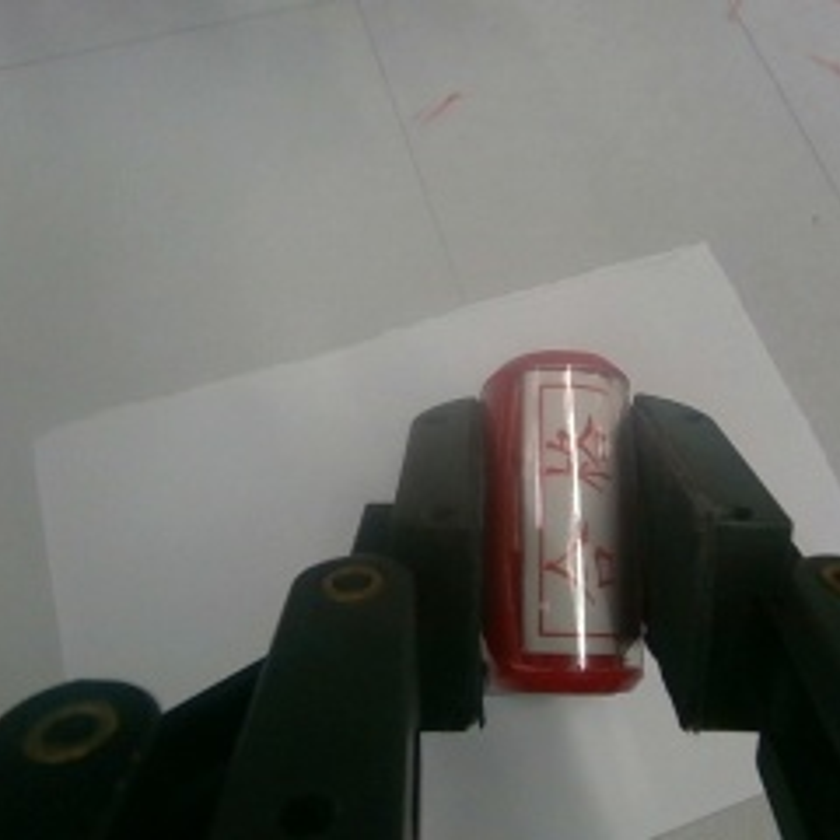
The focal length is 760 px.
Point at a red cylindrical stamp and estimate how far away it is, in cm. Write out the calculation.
Position in the image: (558, 568)
Endpoints: (559, 351), (564, 690)
Span in the image = sqrt((564 - 559)^2 + (690 - 351)^2) = 339 px
Real span ≈ 4.0 cm
Distance from the camera = focal length * real span / span in the image = 760 * 4.0 / 339 = 9.0 cm
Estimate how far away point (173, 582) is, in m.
0.138
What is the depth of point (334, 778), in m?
0.049
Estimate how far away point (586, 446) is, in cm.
9.1
